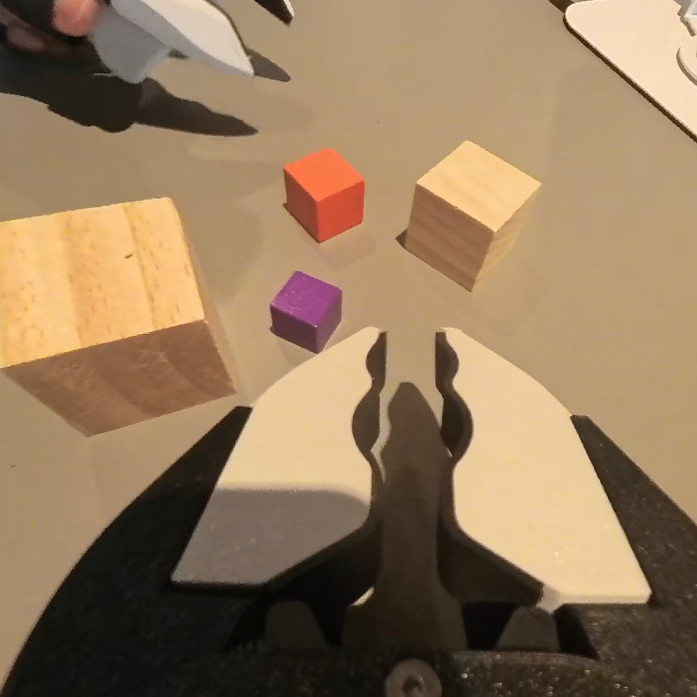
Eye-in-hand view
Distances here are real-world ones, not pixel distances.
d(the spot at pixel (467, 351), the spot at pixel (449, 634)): 9 centimeters
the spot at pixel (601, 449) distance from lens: 8 centimeters
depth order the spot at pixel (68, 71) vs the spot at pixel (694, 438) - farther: The spot at pixel (68, 71)
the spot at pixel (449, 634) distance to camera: 14 centimeters
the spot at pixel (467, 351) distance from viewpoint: 11 centimeters
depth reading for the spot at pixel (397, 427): 18 centimeters
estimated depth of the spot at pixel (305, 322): 17 centimeters
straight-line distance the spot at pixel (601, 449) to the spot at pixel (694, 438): 14 centimeters
